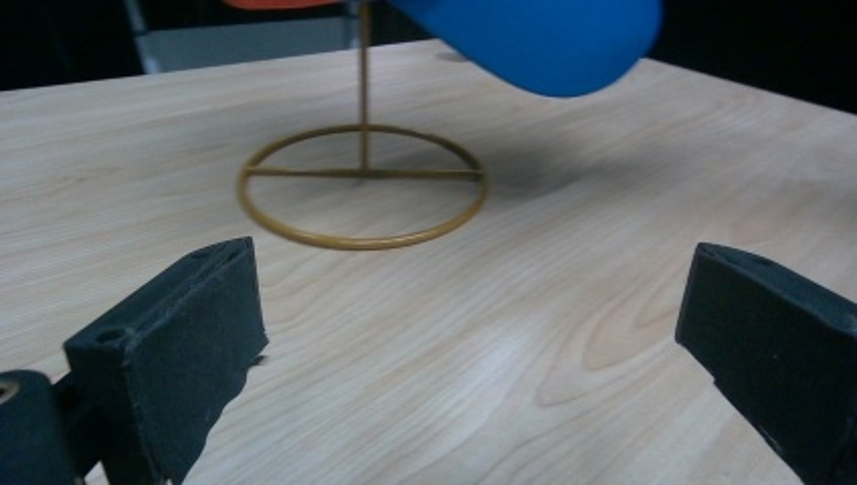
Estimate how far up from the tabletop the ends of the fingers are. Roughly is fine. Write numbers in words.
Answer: Seventy millimetres.
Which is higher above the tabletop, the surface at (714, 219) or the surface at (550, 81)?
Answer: The surface at (550, 81).
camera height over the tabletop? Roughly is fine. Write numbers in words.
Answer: One hundred forty-four millimetres.
